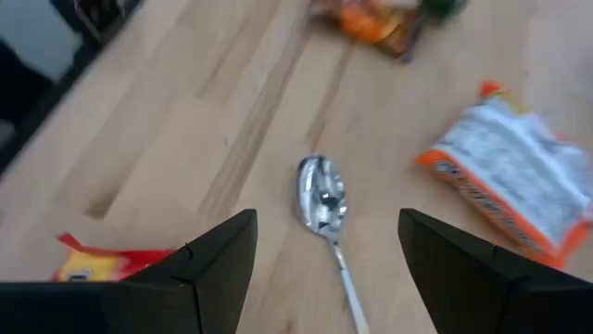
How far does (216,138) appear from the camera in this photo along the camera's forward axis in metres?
0.266

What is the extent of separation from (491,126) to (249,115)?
208 millimetres

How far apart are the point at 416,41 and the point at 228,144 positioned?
234mm

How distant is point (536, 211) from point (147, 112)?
335 mm

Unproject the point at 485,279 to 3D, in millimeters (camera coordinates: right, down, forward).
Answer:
(40, 24, 63)

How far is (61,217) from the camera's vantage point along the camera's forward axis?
0.761 feet

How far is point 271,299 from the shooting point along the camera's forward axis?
0.728 feet

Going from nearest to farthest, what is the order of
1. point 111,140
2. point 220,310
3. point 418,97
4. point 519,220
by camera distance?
1. point 220,310
2. point 519,220
3. point 111,140
4. point 418,97

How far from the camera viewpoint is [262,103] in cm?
28.3

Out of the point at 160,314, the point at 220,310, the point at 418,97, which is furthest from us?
the point at 418,97

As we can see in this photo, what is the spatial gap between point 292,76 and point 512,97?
0.202m

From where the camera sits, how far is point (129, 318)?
0.040 metres

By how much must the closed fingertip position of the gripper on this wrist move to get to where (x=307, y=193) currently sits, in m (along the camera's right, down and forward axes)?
(-0.003, 0.001, 0.125)

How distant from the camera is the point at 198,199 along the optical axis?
245 mm

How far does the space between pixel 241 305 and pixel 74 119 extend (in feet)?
0.872

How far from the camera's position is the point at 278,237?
0.239 m

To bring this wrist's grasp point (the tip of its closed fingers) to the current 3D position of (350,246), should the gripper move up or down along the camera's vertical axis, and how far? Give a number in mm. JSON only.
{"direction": "down", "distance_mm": 44}

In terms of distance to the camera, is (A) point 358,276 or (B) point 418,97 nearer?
(A) point 358,276

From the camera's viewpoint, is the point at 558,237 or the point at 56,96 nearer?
the point at 558,237

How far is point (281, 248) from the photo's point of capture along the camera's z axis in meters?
0.236

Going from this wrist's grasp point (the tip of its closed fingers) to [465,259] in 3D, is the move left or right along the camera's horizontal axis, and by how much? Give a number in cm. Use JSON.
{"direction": "right", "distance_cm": 2.8}

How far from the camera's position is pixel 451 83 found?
12.18 inches

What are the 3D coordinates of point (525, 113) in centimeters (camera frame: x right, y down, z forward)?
(19.9, -4.8, 25.8)

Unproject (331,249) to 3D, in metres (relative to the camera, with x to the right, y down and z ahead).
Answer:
(0.027, 0.064, 0.239)

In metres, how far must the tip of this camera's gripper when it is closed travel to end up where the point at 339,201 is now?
0.132

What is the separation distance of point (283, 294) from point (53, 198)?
0.199 meters

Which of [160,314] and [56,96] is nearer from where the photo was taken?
[160,314]
